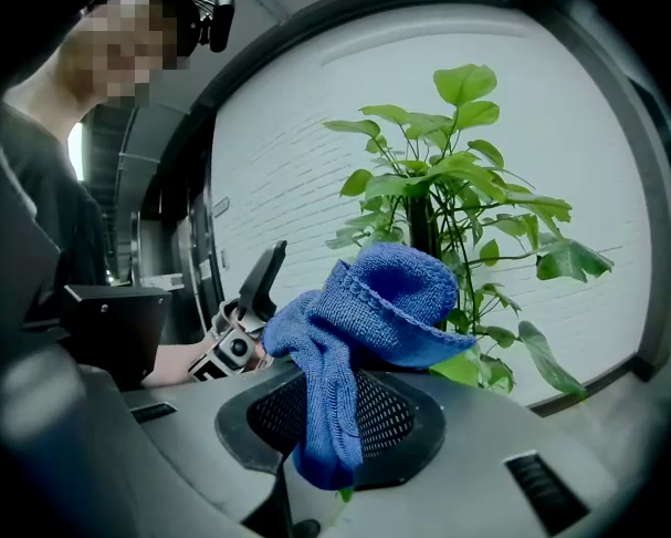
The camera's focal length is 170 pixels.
What's the distance to the spot at pixel <191, 264> from the camera position? No need to be exact. -> The spot at pixel <191, 264> sits about 216 centimetres away.
Can you tell how much farther the camera is from the spot at pixel <252, 242> than from the spot at pixel <273, 404>? No need to be exact. -> Just about 113 centimetres.
The spot at pixel <486, 291>: more than 20 centimetres from the lens or not? Reply YES or NO. -> YES.
camera to the spot at pixel <263, 233> longer than camera to the spot at pixel <387, 280>? Reply YES or NO. -> YES.
Work out how far the spot at pixel <179, 283> is from the camera's viewpoint. No need to be exact. -> It's about 238 centimetres away.
What's the spatial distance between the spot at pixel <191, 264> and the spot at pixel <263, 233>? No need to be exact. -> I'd say 203 centimetres.
how far apart the spot at pixel <179, 283> and the spot at pixel <486, 291>
No need to be exact. -> Best guess: 383 centimetres.
